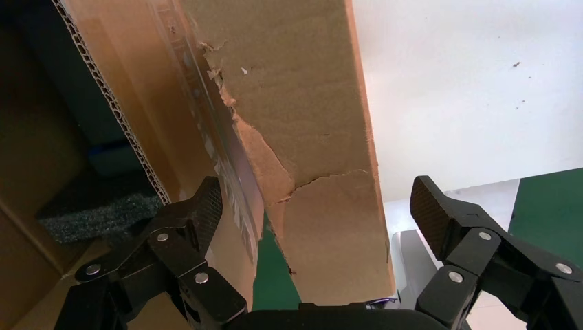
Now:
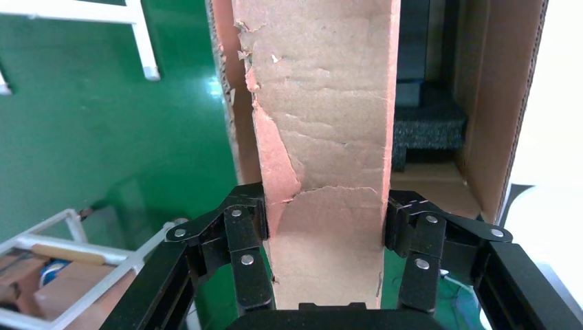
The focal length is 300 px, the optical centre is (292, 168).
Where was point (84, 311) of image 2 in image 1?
out of view
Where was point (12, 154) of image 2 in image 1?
out of view
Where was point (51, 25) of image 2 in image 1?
out of view
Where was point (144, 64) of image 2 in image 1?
out of view
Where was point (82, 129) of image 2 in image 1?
out of view
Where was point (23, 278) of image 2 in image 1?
out of view
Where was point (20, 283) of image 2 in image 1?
out of view
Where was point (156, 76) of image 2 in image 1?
out of view
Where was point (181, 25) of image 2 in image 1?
out of view
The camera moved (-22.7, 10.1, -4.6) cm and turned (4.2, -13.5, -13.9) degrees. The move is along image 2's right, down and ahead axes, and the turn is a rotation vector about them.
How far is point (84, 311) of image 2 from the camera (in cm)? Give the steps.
In image 1: out of view, so can't triangulate
Estimated depth ≈ 105.5 cm
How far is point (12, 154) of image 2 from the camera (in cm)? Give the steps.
In image 1: out of view, so can't triangulate
Estimated depth ≈ 198.1 cm
